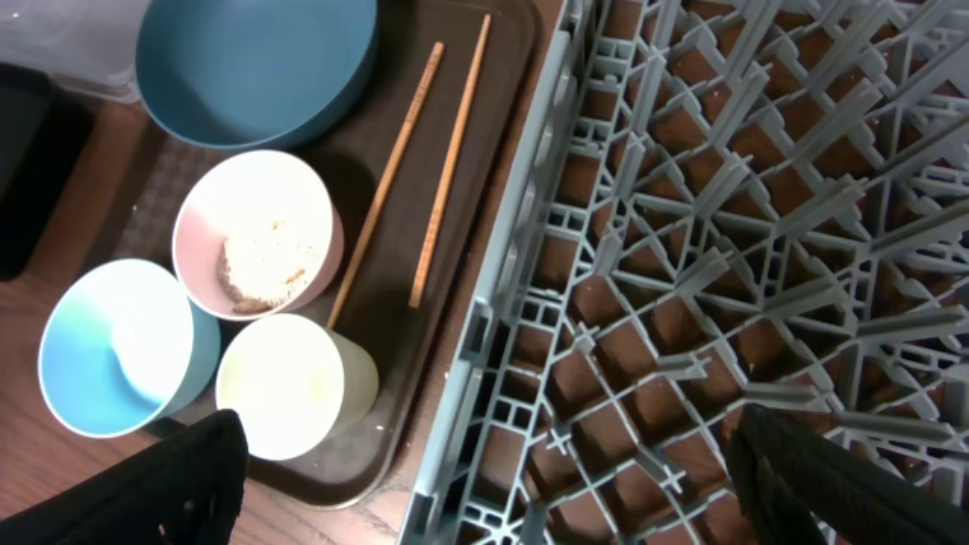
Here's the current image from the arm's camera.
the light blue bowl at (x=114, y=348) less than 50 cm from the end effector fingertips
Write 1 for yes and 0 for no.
1
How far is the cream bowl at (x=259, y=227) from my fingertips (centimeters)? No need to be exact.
33
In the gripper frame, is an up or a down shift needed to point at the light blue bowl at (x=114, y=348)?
down
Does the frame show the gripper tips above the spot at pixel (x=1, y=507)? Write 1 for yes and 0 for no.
1
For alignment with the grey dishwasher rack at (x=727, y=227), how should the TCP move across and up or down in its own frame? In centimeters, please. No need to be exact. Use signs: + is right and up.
+16, -4
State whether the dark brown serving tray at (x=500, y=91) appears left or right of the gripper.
right
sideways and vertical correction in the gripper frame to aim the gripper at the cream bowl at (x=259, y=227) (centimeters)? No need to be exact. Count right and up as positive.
-17, -5
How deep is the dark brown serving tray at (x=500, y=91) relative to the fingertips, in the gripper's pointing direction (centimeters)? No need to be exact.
33
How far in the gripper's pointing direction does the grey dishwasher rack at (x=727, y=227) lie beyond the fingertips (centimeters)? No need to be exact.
23
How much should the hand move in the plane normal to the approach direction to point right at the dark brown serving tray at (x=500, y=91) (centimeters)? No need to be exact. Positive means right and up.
+1, +4
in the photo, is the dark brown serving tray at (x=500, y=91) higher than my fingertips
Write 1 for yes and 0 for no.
1
